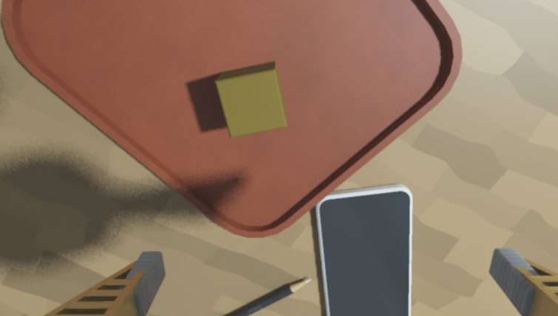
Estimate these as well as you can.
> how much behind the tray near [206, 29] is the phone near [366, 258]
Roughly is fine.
0.06 m.
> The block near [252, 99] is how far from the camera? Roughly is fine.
0.20 m.
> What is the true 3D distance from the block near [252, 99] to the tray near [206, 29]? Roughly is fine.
0.06 m.
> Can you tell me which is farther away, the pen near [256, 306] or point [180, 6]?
The pen near [256, 306].
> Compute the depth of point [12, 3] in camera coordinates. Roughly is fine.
0.21 m.
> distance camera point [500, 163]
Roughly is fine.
0.25 m.
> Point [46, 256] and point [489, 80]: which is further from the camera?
Point [46, 256].
